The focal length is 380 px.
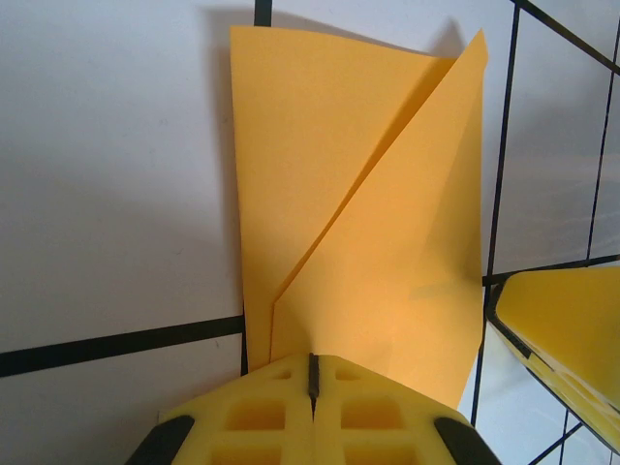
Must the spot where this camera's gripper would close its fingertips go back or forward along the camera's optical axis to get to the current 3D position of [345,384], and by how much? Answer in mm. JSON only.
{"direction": "back", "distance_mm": 18}

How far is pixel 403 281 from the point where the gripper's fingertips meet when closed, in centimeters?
3.7

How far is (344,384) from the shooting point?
0.075m

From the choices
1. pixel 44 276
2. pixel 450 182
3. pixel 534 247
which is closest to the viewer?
pixel 44 276

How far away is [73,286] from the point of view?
0.064 meters

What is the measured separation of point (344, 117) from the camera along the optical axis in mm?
90

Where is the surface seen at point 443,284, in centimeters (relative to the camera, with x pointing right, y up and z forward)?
(4.3, -1.6, 12.3)

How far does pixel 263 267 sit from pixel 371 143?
4.1 centimetres

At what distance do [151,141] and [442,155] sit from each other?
0.081m

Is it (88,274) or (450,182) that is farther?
(450,182)

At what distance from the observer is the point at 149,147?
6.8cm

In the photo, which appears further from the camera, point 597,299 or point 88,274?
point 597,299

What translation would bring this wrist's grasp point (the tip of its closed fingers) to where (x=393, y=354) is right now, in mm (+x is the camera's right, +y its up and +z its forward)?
(24, -1, 18)

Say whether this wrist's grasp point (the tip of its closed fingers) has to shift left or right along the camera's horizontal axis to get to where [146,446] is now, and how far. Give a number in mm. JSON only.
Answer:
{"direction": "left", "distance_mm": 26}

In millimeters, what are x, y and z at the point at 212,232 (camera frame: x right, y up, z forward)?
(-19, 0, 78)

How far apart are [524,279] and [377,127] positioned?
62mm

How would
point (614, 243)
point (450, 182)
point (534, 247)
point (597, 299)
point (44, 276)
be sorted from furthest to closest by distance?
1. point (614, 243)
2. point (534, 247)
3. point (450, 182)
4. point (597, 299)
5. point (44, 276)

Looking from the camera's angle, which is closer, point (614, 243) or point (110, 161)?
point (110, 161)

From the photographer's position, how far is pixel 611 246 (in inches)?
8.76

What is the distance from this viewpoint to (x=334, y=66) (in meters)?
0.086

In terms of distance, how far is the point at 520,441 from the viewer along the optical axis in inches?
7.03

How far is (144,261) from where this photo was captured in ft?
0.231

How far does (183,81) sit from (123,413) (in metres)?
0.063

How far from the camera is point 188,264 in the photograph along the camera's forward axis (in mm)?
75

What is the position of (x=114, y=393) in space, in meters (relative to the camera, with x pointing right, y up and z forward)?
(-0.036, -0.029, 0.070)

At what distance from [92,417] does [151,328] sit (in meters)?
0.018

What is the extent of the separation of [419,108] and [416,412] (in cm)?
7.7
